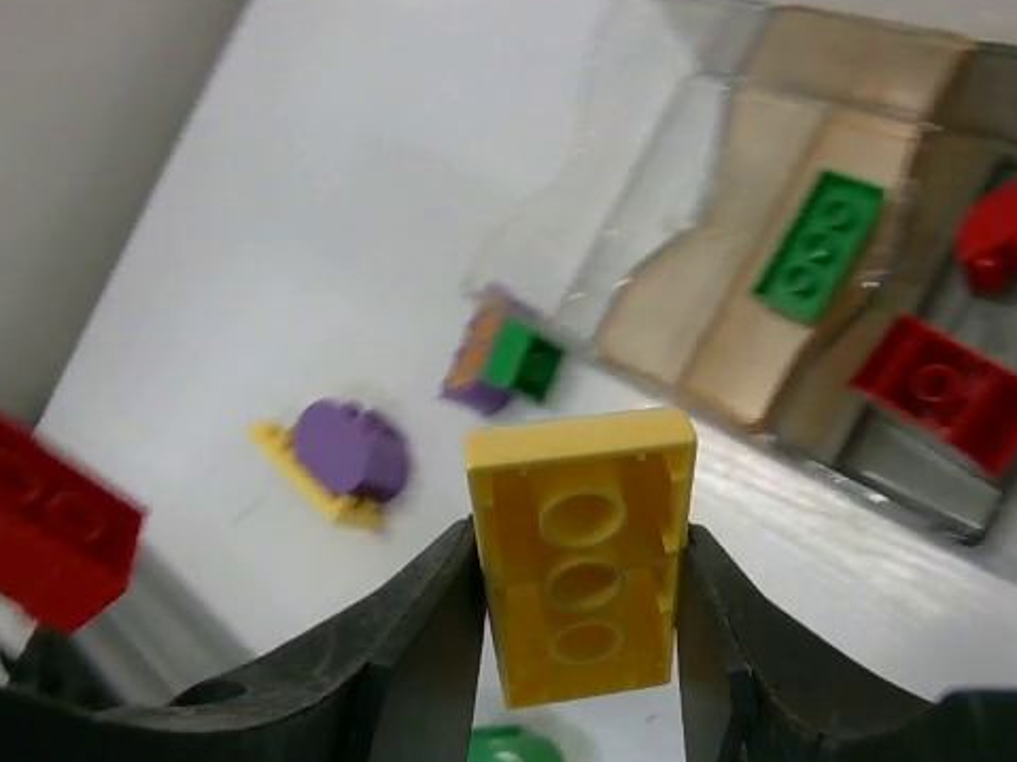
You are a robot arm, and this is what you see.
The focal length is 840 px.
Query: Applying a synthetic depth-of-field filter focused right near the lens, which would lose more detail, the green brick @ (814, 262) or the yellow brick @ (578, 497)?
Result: the green brick
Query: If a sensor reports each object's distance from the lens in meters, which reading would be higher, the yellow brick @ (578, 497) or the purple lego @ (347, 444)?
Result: the purple lego
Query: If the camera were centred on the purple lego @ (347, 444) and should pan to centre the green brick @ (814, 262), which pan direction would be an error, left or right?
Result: left
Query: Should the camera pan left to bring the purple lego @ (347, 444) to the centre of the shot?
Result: yes
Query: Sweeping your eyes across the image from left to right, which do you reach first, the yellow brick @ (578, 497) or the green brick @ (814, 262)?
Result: the yellow brick
